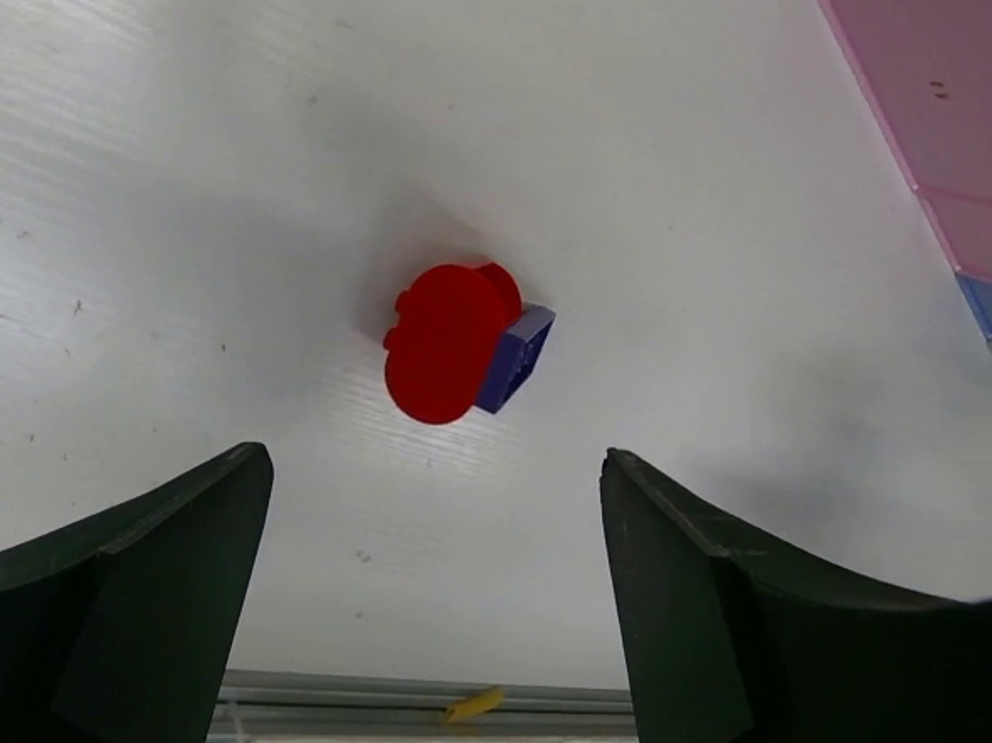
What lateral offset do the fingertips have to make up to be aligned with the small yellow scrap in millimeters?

19 right

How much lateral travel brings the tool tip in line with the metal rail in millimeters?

13 left

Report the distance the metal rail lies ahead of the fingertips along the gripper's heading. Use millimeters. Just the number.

24

